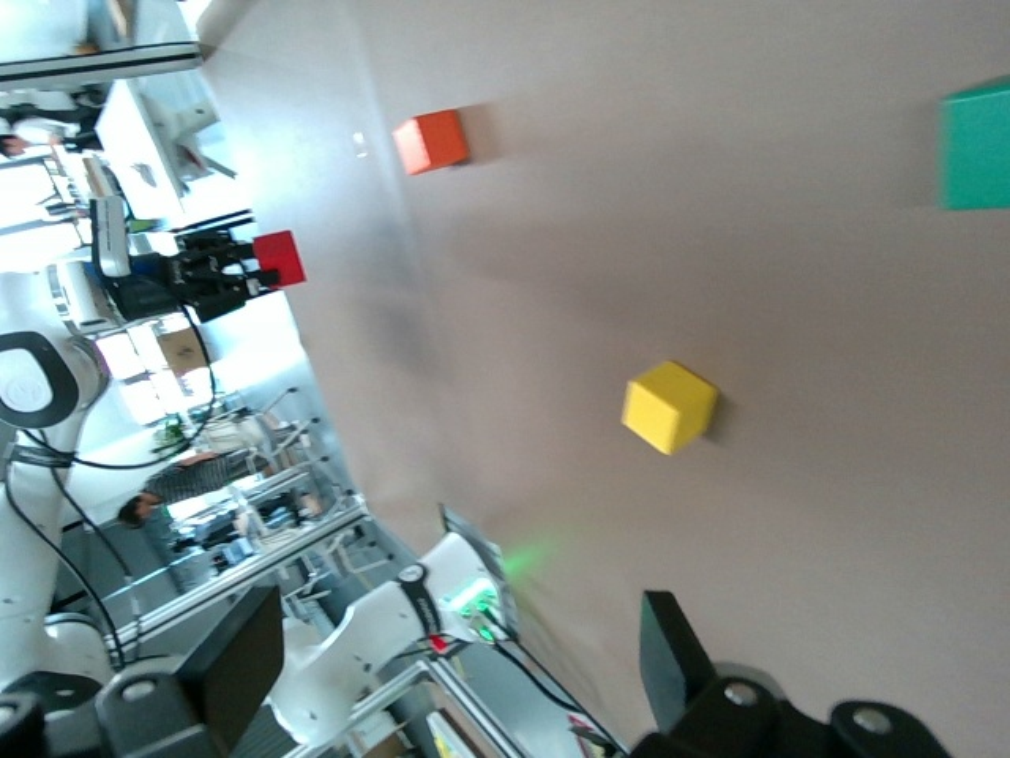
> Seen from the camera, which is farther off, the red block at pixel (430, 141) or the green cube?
red block
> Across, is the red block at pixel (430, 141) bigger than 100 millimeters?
no
